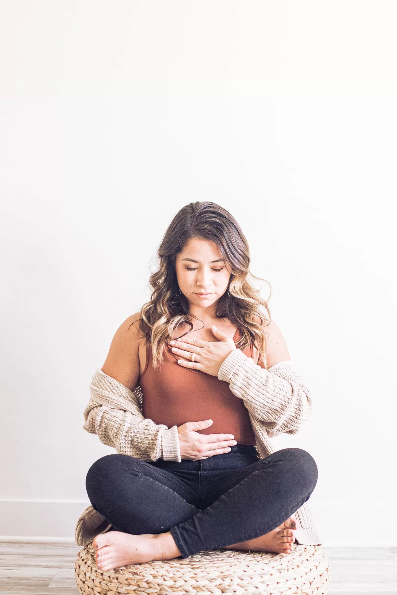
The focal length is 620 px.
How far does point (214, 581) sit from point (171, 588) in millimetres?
91

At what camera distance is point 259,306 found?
1.96 meters

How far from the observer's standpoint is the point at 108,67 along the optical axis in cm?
208

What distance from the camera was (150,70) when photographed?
208 cm

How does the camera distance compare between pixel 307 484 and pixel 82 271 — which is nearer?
pixel 307 484

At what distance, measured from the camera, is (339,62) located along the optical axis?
2080 millimetres

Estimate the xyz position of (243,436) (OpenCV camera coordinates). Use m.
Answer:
(0.12, 0.38, 1.69)

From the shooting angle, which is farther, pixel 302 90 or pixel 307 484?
pixel 302 90

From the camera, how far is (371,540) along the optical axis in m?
2.05

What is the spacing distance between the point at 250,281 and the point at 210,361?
0.50 m

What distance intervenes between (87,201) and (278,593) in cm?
132

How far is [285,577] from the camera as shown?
1.38 m

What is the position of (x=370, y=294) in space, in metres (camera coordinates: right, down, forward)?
(0.58, -0.01, 2.08)

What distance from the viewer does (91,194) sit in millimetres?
2075

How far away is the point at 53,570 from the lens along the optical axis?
1.77m

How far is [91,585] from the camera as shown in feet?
4.62

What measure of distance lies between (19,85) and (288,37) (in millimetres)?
920

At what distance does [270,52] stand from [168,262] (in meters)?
0.86

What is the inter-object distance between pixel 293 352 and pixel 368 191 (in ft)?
1.97

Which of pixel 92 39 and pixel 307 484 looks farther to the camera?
pixel 92 39

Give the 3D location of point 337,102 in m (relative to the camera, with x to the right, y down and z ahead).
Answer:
(0.46, -0.65, 2.08)
